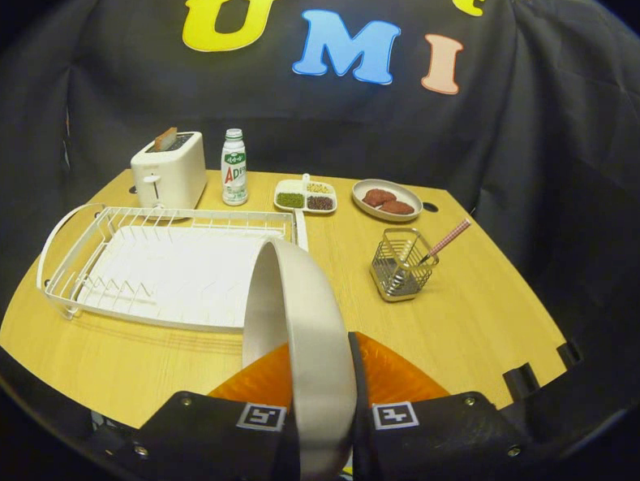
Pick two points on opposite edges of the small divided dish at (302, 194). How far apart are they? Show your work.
Actual size ≈ 15.9 cm
Edge pixels: (275, 189), (335, 196)
Size in the image = √((335 − 275)² + (196 − 189)²) = 60 px
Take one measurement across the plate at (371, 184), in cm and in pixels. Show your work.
Actual size ≈ 19.1 cm
Edge pixels: (352, 192), (421, 209)
Size in the image = √((421 − 352)² + (209 − 192)²) = 71 px
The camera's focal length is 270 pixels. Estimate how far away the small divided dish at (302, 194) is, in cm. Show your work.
Distance = focal length × actual size / size in the image = 270 × 15.9 / 60 = 71.5 cm
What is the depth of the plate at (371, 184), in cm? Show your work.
Distance = focal length × actual size / size in the image = 270 × 19.1 / 71 = 72.6 cm
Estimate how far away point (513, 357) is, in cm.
30.9
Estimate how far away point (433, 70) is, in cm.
76.4
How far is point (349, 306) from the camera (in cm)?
39.8
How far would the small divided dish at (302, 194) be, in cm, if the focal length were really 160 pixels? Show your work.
Distance = focal length × actual size / size in the image = 160 × 15.9 / 60 = 42.4 cm
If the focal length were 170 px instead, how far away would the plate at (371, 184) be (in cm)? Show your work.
Distance = focal length × actual size / size in the image = 170 × 19.1 / 71 = 45.7 cm
